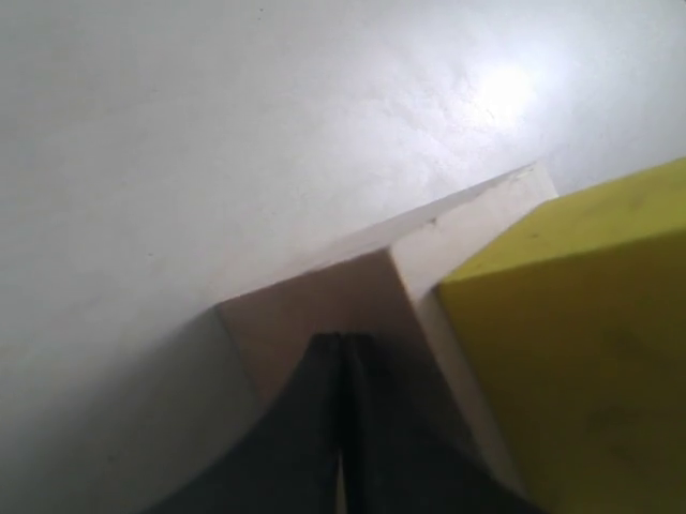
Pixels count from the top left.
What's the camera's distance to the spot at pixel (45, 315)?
Approx. 5.5 inches.
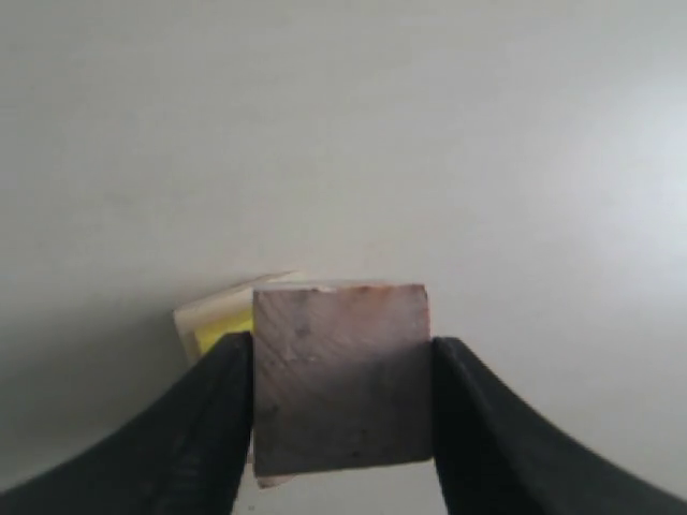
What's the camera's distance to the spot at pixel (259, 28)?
Approx. 16.4 inches.
